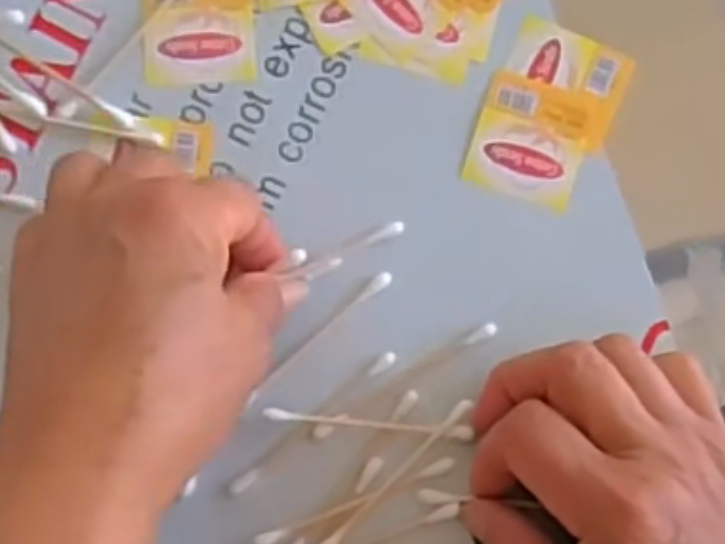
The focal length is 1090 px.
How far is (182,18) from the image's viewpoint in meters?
0.401

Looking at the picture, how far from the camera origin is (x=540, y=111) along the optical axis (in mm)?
388

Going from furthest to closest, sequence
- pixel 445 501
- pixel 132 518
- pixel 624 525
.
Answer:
pixel 445 501 > pixel 624 525 > pixel 132 518

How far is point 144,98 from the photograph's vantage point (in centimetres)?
39.8

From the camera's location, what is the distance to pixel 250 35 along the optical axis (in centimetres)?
40.0

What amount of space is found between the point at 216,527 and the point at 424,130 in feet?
0.512

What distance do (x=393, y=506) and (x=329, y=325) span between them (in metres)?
0.066

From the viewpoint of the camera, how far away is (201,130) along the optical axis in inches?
15.59

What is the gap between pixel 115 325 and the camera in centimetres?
29.0

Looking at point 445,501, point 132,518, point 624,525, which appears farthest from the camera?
point 445,501

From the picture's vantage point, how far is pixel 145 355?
0.940 ft

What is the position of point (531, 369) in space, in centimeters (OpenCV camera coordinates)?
(5.5, 3.1, 34.7)

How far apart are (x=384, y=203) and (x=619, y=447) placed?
12.2 cm

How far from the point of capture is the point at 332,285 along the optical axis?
15.01 inches

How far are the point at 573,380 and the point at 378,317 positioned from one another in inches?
3.03

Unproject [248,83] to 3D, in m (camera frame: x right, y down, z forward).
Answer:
(-0.040, -0.067, 0.398)

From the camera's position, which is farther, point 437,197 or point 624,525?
point 437,197

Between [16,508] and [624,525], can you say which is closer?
[16,508]

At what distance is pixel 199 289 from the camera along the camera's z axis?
0.301 m

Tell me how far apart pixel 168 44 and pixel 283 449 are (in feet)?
0.492

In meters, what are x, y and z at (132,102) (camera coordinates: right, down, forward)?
(-0.081, -0.060, 0.398)

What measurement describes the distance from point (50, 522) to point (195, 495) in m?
0.104
